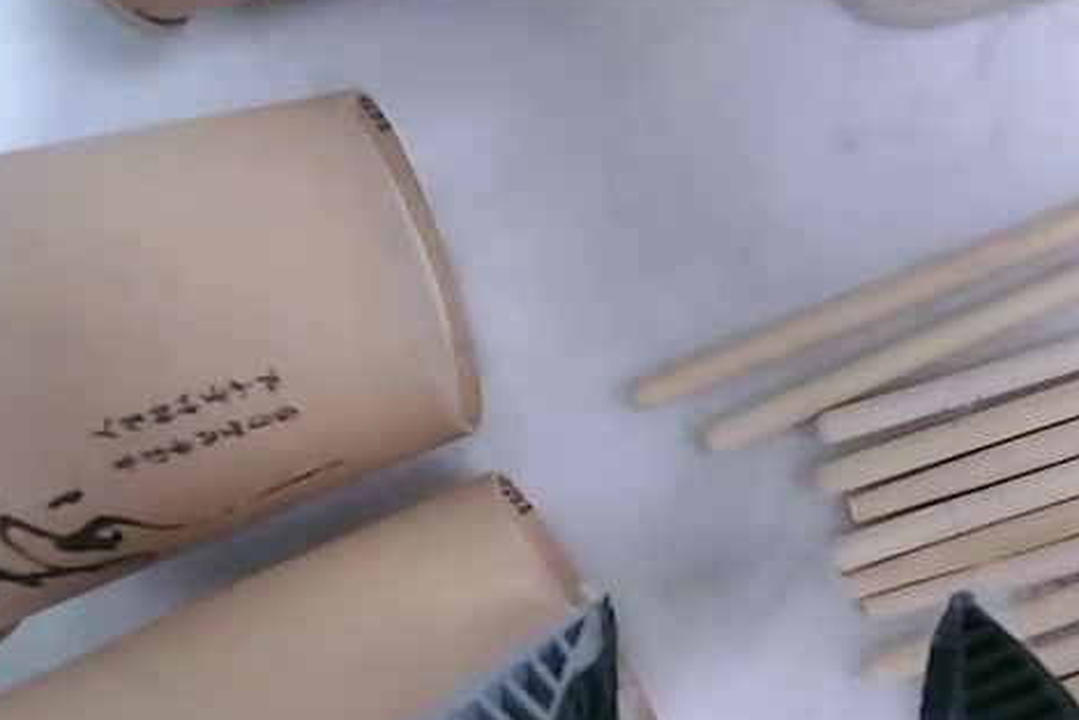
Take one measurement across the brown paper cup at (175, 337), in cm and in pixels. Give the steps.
Real size ≈ 5.9 cm
Opposite edges: (139, 133), (211, 535)
Size in the image = √((211 − 139)² + (535 − 133)²) = 408 px
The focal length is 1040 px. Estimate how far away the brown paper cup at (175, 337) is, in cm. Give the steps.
Distance from the camera = focal length × real size ÷ size in the image = 1040 × 5.9 ÷ 408 = 15.0 cm
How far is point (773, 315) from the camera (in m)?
0.185
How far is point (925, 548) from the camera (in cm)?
17.6
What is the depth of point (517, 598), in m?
0.146
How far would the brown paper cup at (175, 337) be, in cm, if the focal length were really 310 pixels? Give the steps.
Distance from the camera = focal length × real size ÷ size in the image = 310 × 5.9 ÷ 408 = 4.5 cm
